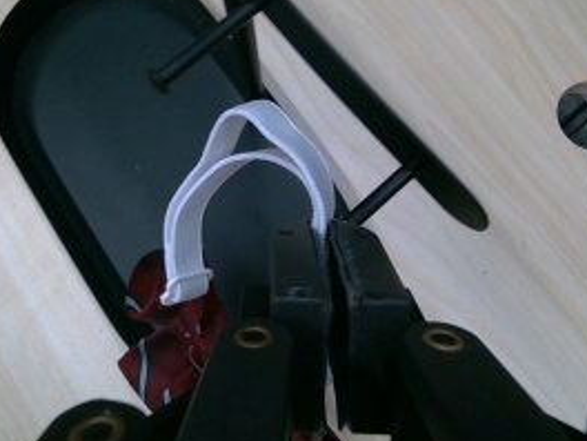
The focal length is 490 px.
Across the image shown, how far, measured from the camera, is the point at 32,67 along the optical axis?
0.329 m

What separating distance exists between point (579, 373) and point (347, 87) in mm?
270

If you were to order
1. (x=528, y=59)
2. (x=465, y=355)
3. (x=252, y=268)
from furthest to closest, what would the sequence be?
1. (x=528, y=59)
2. (x=252, y=268)
3. (x=465, y=355)

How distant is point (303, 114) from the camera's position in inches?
12.99

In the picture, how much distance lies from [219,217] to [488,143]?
187 millimetres

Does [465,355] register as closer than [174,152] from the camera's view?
Yes

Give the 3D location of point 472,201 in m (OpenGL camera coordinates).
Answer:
(0.046, 0.005, -0.127)

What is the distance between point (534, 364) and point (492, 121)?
160 millimetres

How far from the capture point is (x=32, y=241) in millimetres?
309

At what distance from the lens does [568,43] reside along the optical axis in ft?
1.136

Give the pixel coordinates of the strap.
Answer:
(203,192)

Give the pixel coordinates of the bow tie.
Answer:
(170, 335)

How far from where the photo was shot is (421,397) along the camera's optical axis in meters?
0.063

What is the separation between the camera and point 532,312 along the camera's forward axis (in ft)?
1.026

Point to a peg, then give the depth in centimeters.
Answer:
(383, 192), 12.6 centimeters

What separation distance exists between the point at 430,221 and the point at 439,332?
258 millimetres

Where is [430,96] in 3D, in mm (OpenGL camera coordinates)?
(93, 85, -336)

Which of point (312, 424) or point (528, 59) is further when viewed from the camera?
point (528, 59)

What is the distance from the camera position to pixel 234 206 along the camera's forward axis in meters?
0.317

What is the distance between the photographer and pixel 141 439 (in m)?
0.054
